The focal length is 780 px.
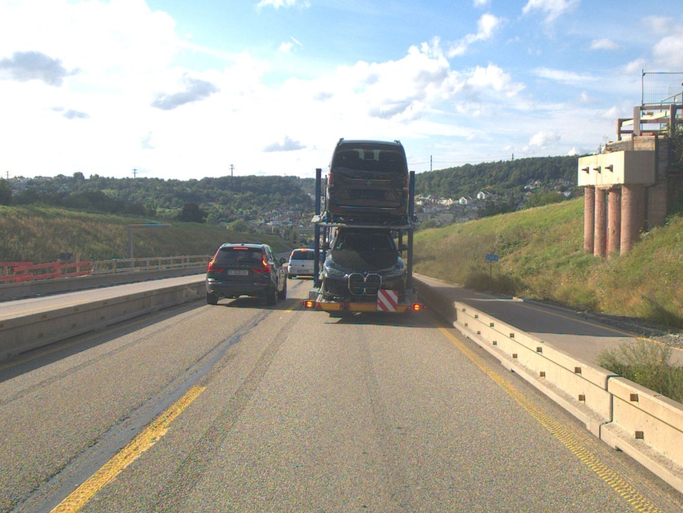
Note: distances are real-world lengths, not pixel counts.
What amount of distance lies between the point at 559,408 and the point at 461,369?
8.55 feet

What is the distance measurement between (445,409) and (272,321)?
9509 mm

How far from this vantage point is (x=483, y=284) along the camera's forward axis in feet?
110

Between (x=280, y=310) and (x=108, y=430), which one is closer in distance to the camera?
(x=108, y=430)

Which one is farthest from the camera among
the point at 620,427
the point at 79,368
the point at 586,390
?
the point at 79,368

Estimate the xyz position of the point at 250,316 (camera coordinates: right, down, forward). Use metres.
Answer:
(-2.06, 1.28, 17.73)

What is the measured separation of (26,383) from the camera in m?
8.80

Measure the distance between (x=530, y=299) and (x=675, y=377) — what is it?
1549cm

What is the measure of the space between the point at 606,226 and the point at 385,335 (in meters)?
22.0

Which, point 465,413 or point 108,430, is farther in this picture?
point 465,413

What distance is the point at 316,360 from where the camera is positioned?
1083 centimetres

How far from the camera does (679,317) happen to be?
634 inches

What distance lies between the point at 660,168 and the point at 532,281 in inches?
279

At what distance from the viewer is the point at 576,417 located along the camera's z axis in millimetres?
7180

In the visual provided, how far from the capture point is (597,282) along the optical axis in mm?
25351

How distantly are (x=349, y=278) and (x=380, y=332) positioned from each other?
2.02 metres

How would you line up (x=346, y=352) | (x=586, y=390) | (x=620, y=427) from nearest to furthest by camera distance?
(x=620, y=427), (x=586, y=390), (x=346, y=352)

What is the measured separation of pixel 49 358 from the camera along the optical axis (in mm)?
10697

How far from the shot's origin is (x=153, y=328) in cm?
1490

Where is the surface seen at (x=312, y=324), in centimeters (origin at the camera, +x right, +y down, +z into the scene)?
(-59, 134, 1632)

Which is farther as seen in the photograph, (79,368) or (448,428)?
(79,368)

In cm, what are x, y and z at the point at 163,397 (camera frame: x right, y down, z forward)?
(-182, 136, 802)

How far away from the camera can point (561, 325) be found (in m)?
16.5
